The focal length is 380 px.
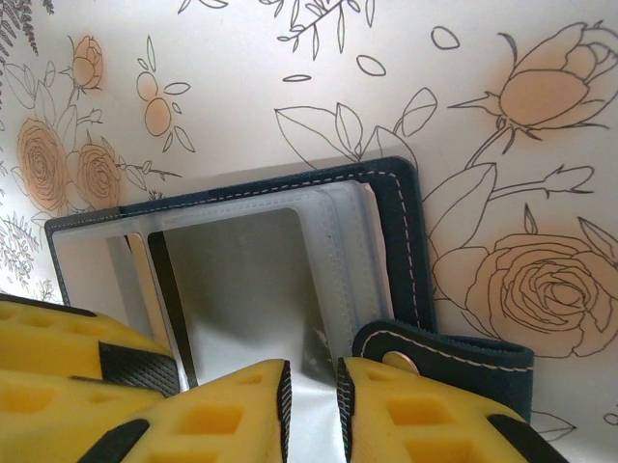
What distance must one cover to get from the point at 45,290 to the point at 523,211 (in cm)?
20.7

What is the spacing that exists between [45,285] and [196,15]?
153 mm

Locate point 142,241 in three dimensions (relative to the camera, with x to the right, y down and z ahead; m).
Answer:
(-0.053, 0.003, 0.118)

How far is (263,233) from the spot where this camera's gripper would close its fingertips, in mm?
38

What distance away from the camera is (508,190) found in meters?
0.073

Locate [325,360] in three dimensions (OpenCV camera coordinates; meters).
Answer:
(0.004, 0.034, 0.098)

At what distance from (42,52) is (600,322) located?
192 millimetres

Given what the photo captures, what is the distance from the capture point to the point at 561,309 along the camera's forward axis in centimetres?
7.2

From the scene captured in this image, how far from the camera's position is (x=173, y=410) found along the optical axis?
0.217 ft

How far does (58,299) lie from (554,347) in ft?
0.652

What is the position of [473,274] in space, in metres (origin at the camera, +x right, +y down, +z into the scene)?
(0.034, 0.009, 0.079)

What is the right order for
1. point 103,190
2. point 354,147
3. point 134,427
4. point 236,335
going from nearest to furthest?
point 134,427 < point 354,147 < point 236,335 < point 103,190

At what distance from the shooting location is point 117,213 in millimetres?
132

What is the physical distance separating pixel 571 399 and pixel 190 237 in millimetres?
100

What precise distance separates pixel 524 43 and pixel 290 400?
97 mm

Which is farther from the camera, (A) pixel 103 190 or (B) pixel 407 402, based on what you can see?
(A) pixel 103 190

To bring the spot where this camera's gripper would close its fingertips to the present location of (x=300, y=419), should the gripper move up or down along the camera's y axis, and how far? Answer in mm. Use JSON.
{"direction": "down", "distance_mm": 18}

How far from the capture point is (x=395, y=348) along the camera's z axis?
0.083 m

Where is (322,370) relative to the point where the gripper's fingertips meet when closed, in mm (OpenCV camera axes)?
(2, 1, 6)

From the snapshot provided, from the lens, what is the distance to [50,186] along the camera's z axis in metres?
0.160

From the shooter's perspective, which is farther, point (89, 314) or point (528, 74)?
point (89, 314)

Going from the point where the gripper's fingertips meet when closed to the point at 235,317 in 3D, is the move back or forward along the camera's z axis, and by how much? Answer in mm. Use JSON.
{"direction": "forward", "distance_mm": 17}

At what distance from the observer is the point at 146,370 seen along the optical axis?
10.8 centimetres

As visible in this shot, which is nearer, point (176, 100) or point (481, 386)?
point (481, 386)

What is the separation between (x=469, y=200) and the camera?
3.02 inches

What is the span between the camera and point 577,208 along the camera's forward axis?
0.068 m

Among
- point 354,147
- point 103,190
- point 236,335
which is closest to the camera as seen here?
point 354,147
